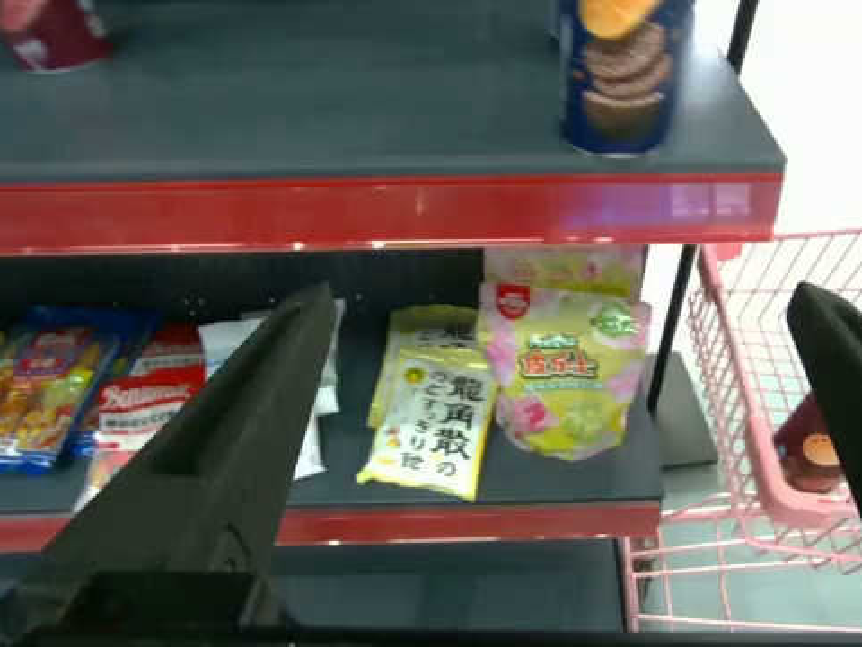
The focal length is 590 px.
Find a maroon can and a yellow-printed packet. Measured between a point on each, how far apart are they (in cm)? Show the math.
Maroon can: pixel (51, 29), depth: about 41.3 cm
Yellow-printed packet: pixel (430, 439), depth: about 67.0 cm
Difference across the image: about 41.0 cm
Depth difference = 67.0 - 41.3 = 25.7 cm
Total distance = sqrt(difference across the image^2 + depth difference^2) = sqrt(41.0^2 + 25.7^2) = 48.4 cm
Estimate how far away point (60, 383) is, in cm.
72.4
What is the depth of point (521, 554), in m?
1.00
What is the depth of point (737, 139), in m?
0.34
